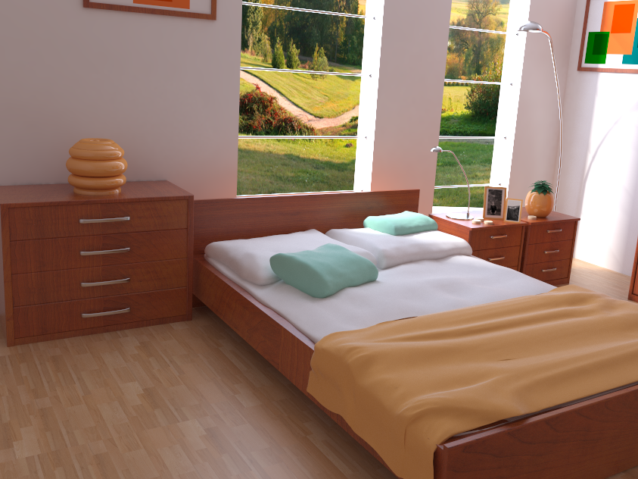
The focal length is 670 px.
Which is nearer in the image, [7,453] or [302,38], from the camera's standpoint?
[7,453]

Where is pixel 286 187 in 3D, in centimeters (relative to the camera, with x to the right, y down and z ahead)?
(-30, -48, 619)

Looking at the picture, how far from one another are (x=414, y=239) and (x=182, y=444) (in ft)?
5.65

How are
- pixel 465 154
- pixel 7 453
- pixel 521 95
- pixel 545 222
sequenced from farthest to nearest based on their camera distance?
1. pixel 465 154
2. pixel 521 95
3. pixel 545 222
4. pixel 7 453

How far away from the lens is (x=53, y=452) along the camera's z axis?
2.16 m

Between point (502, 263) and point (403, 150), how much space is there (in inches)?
36.8

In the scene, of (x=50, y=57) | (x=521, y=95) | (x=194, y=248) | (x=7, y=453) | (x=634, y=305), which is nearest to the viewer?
(x=7, y=453)

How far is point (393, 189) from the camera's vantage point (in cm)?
424

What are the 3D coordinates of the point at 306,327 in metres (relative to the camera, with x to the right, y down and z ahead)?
(-0.05, 0.32, 2.49)

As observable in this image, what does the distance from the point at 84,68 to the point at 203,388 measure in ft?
5.30

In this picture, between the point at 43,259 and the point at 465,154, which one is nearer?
the point at 43,259

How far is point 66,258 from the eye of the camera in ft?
9.64

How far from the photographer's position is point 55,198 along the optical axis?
114 inches

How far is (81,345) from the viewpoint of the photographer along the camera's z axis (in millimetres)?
2959

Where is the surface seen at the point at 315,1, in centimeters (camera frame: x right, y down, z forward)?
(-3, -209, 585)

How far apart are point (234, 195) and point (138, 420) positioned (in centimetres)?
159

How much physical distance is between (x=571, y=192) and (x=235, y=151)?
2587 millimetres

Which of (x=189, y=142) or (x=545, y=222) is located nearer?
(x=189, y=142)

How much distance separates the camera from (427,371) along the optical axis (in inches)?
83.5

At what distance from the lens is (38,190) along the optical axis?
3051 millimetres

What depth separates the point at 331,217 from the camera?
3.76 m

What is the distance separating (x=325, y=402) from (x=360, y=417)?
22cm

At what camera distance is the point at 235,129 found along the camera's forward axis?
3.61 metres
